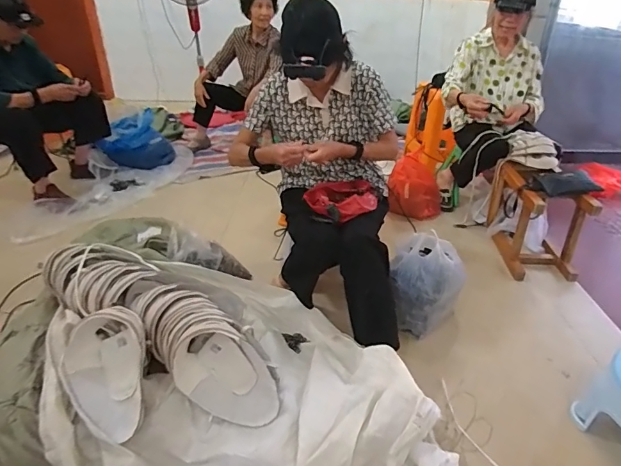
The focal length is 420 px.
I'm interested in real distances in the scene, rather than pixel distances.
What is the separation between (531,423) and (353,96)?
1012mm

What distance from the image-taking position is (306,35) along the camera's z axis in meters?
1.00

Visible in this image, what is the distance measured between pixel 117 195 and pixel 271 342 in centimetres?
135.5

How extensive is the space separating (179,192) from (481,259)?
58.01 inches

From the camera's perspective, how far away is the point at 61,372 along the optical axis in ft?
3.05

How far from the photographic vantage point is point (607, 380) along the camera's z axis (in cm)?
94.8

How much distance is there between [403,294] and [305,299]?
290 millimetres

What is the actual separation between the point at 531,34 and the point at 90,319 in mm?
2710

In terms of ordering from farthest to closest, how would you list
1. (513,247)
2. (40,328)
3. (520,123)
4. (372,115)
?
(520,123) → (513,247) → (372,115) → (40,328)

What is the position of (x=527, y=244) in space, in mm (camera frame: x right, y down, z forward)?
(865, 41, 1602)

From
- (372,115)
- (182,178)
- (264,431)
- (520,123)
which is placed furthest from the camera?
(182,178)

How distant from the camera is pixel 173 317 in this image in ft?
3.20

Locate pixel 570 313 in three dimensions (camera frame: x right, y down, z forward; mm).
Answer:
(869, 264, 1353)

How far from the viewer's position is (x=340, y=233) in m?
1.15

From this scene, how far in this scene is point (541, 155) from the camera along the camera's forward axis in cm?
153.7

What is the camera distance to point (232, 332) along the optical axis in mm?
927

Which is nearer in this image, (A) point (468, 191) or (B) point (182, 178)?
(A) point (468, 191)

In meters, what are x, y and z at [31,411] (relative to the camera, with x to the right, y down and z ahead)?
(-0.574, 0.366, 0.943)

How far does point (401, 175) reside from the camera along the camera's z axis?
196.0 centimetres

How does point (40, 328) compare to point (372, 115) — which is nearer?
point (40, 328)

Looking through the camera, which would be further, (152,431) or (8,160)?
(8,160)

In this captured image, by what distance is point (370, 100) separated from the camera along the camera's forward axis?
4.139 feet

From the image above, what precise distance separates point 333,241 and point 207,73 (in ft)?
6.14
